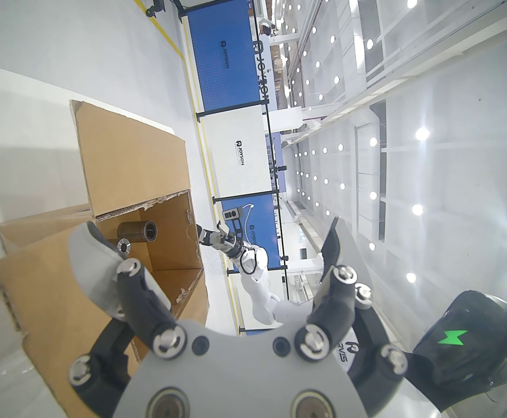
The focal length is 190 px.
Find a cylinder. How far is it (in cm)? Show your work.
Location: (141, 231)
Edge pixels: (136, 221), (137, 242)
Apparent size = √((137 - 136)² + (242 - 221)²) = 21 px
Physical size ≈ 4.8 cm
Distance = focal length · physical size / apparent size = 190 · 4.8 / 21 = 43.4 cm
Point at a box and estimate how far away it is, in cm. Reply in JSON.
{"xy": [136, 170], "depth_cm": 25.7}
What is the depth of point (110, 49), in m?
1.26
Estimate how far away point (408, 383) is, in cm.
34.2
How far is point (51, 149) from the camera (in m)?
0.29
